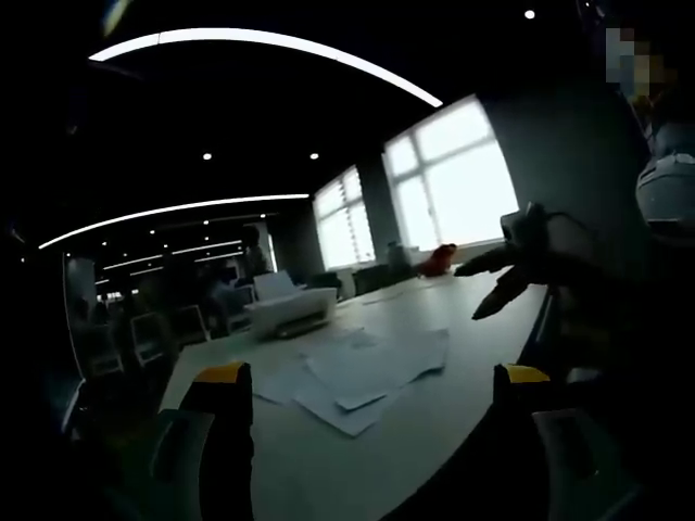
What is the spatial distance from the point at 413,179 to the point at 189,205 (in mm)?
3821

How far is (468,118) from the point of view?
2.143 m

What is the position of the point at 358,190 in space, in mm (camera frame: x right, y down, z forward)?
(-172, -1236, 3840)

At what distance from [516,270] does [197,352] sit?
1.149 m

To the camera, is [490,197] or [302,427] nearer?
[302,427]

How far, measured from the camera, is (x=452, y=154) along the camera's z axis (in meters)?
2.432

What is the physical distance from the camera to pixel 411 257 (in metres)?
2.680

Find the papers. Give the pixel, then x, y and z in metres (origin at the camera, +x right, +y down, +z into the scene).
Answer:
(364,369), at (-0.010, 0.249, 0.491)

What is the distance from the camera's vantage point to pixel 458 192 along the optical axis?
8.155 feet

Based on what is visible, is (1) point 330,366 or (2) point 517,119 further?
(2) point 517,119

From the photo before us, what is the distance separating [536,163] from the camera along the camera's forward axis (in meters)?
1.680

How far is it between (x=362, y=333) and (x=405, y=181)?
8.924 feet

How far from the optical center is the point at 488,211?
7.384 feet

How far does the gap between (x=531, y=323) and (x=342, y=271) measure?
4.032 metres

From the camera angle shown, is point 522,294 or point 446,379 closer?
point 446,379

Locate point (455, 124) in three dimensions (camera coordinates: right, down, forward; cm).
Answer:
(105.7, -167.9, 229.0)

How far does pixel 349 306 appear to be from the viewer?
1.310 meters

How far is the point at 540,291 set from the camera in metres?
0.686
